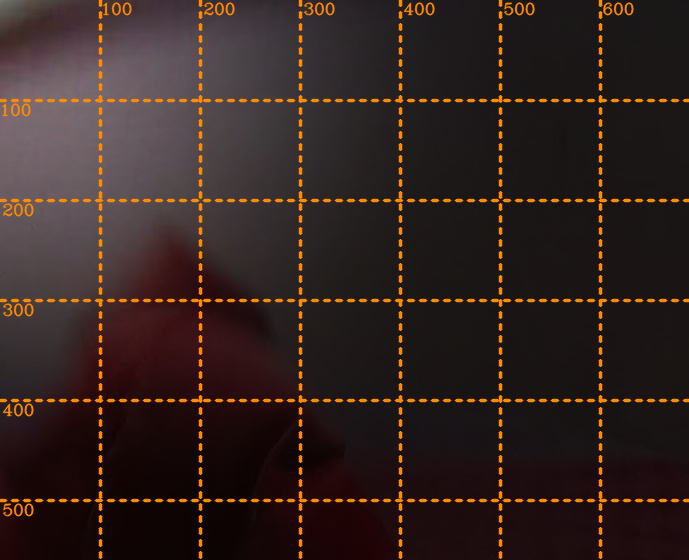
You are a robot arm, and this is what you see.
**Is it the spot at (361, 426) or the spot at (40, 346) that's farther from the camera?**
the spot at (40, 346)

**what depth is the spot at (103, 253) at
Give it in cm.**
59.8 centimetres

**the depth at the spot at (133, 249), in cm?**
58.4 centimetres

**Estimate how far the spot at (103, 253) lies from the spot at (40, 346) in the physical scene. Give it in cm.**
14.8 centimetres

